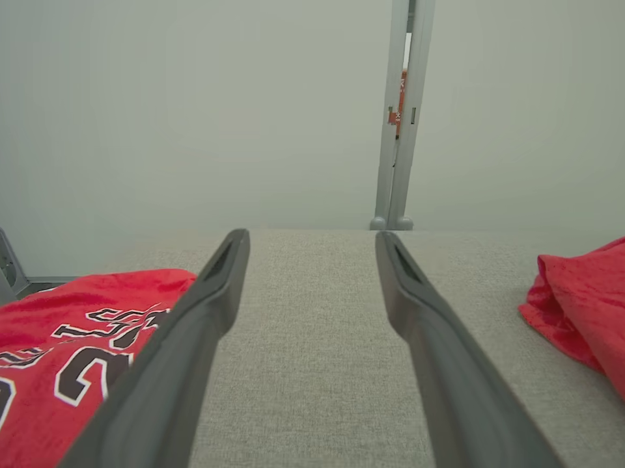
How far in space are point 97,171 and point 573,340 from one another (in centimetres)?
87.5

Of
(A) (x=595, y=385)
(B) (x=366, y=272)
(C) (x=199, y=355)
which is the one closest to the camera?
(C) (x=199, y=355)

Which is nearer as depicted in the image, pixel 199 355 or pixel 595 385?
pixel 199 355

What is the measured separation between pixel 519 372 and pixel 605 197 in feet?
2.579

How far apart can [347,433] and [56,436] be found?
0.558ft

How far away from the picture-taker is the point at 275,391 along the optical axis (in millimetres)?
235

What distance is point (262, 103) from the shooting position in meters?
0.653

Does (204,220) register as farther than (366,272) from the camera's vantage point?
Yes

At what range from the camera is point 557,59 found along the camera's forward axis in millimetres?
620

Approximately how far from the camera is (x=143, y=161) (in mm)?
703

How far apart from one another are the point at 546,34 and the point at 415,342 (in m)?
0.792

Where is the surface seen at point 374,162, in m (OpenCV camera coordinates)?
(0.141, -0.163, 0.722)

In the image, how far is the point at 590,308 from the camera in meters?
0.232

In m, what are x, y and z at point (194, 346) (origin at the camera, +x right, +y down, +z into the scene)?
(-0.025, 0.024, 0.068)

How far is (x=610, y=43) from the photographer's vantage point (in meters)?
0.604

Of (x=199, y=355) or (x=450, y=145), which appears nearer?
(x=199, y=355)

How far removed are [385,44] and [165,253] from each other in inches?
21.85

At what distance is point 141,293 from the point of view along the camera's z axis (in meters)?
0.311

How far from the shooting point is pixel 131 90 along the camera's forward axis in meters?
0.630

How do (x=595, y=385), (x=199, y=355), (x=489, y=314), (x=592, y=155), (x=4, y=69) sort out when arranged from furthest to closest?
1. (x=592, y=155)
2. (x=4, y=69)
3. (x=489, y=314)
4. (x=595, y=385)
5. (x=199, y=355)

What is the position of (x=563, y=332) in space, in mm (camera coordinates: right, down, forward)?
(209, 82, 267)

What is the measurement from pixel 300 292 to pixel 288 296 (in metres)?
0.014

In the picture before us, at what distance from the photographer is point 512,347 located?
0.876 ft
